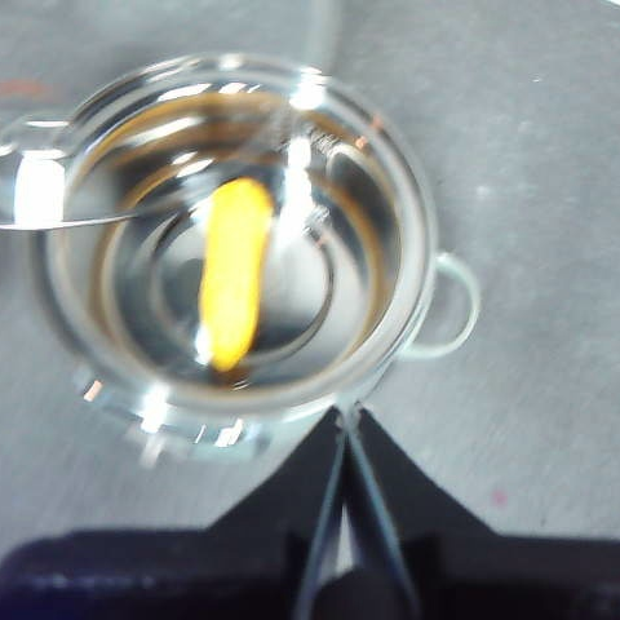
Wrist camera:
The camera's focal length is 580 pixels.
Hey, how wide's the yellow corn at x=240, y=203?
About 3.7cm.
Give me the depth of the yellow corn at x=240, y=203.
About 38.9cm.
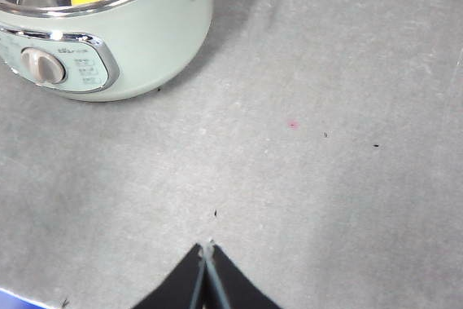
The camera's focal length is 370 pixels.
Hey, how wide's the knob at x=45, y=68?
About 4.0cm.
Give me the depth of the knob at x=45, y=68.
About 34.1cm.
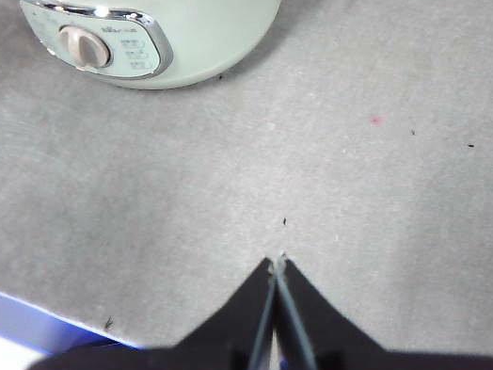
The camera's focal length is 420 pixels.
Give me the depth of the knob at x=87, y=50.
About 33.7cm.
